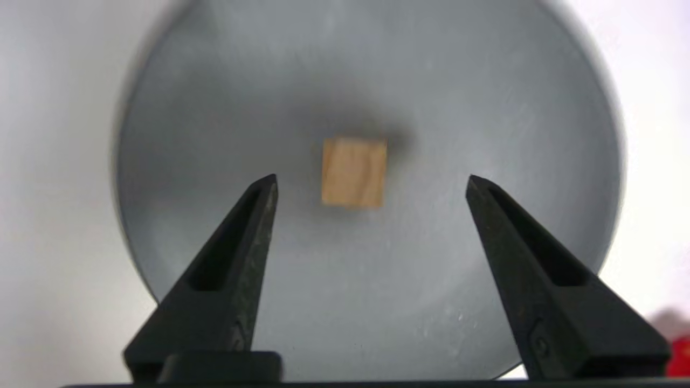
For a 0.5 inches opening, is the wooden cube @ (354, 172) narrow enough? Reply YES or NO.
NO
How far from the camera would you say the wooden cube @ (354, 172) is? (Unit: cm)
Depth: 15.9 centimeters.
